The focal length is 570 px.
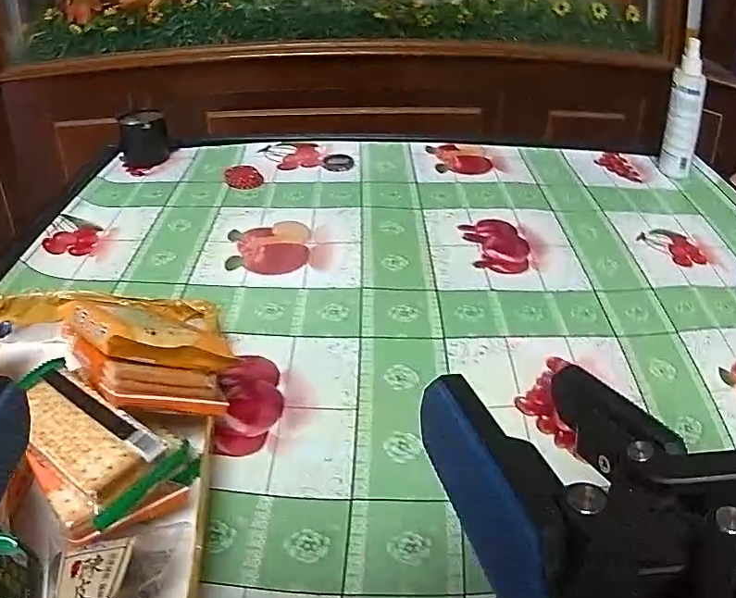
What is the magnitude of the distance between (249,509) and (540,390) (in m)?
0.199

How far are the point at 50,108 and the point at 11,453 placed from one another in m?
1.421

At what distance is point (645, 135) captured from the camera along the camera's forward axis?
139.2 cm

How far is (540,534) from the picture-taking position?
0.257 feet

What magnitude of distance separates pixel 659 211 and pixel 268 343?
0.455 meters

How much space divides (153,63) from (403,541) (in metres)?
1.219

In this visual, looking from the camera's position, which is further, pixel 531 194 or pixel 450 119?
pixel 450 119

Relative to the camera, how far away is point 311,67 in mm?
1230

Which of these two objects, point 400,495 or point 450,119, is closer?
point 400,495

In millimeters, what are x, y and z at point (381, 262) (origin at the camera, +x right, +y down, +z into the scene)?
(12, -30, 480)

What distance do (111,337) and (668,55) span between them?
5.016 feet

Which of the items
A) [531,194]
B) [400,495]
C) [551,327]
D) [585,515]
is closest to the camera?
[585,515]

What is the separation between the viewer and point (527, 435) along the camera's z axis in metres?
0.336

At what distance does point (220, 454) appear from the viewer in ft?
1.028

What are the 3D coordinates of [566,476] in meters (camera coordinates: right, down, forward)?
(0.120, 0.104, 0.310)

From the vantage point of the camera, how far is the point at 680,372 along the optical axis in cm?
37.9

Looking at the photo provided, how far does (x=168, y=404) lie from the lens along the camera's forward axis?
10.50 inches

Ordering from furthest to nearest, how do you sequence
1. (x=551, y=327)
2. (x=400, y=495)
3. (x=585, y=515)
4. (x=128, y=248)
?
1. (x=128, y=248)
2. (x=551, y=327)
3. (x=400, y=495)
4. (x=585, y=515)

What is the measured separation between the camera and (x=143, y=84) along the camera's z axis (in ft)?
3.964

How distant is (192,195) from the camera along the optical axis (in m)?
0.567

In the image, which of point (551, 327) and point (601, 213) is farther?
point (601, 213)

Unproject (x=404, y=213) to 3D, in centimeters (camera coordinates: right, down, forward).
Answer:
(3.6, -8.2, 55.1)

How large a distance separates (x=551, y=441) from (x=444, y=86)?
1122 millimetres
